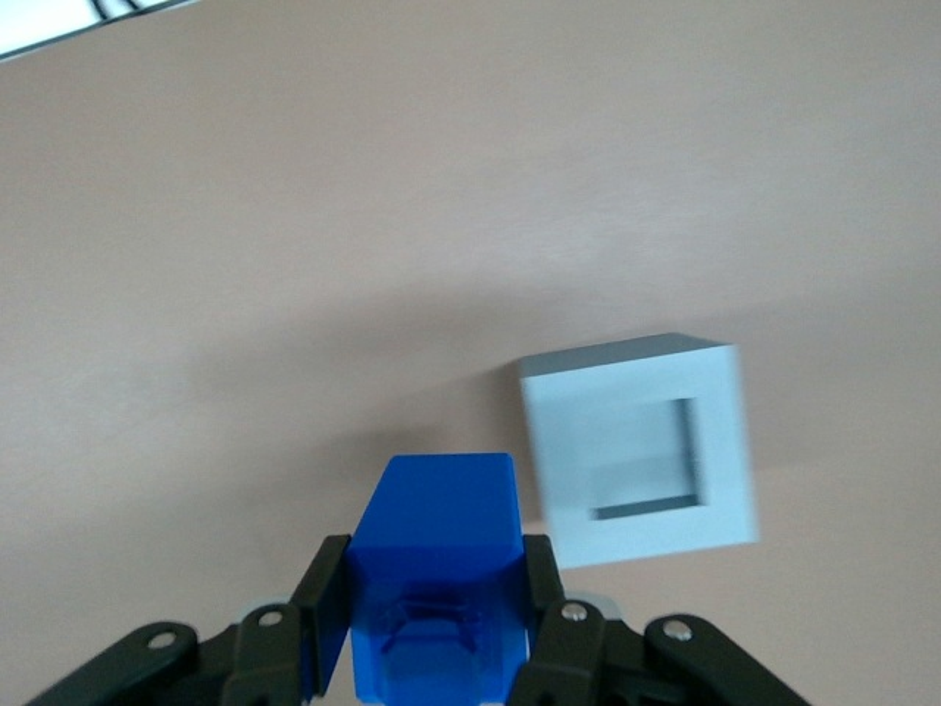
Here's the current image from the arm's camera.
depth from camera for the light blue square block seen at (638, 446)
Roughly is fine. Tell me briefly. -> I'd say 260 mm.
